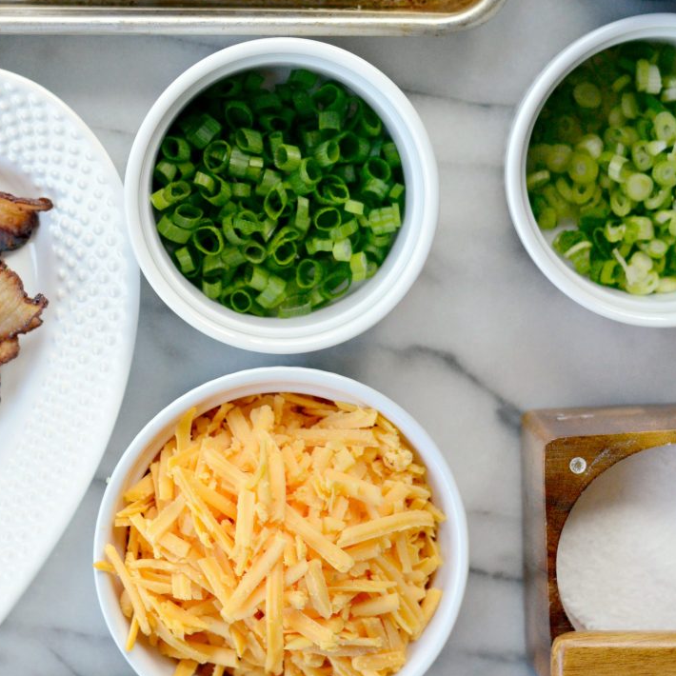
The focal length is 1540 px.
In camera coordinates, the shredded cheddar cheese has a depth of 421 millimetres.
